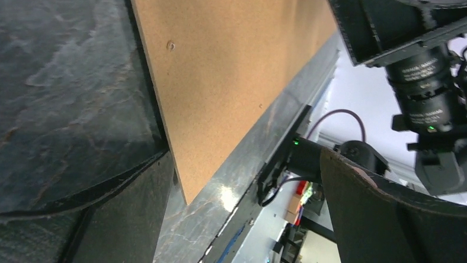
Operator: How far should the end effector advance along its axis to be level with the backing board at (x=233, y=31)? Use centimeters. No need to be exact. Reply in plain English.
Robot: I'd say 7 cm.
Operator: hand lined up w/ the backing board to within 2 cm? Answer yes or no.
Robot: no
